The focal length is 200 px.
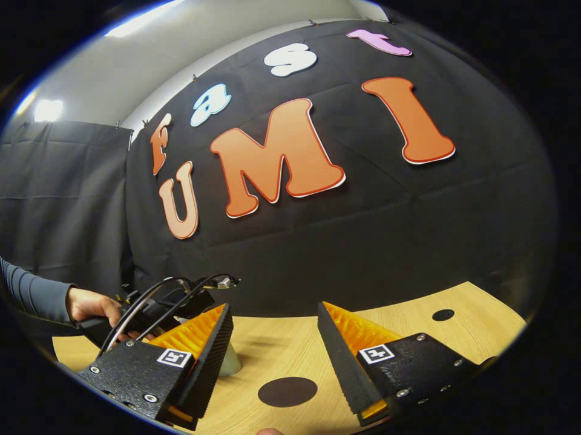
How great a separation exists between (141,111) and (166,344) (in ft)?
6.174

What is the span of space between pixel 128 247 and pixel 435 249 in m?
1.413

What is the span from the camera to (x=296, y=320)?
538 mm

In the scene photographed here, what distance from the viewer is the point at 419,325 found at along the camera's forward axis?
31.7 centimetres

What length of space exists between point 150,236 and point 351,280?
0.979 m

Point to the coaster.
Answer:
(287, 391)

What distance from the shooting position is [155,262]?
855 millimetres

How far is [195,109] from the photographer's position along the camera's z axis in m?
0.682

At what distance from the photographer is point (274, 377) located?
0.270 m

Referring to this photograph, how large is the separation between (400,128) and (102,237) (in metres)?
1.464

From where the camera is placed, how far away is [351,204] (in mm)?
471

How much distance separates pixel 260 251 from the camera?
1.934 ft

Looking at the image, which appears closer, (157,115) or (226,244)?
(226,244)

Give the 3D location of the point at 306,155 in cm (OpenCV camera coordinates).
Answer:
(4.5, -18.3, 49.7)

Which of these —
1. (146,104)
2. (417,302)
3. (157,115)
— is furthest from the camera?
(146,104)

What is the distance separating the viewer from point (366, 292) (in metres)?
0.478

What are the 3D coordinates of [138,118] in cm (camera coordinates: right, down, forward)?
(-118.0, -99.1, 108.2)

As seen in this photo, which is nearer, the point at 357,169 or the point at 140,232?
the point at 357,169
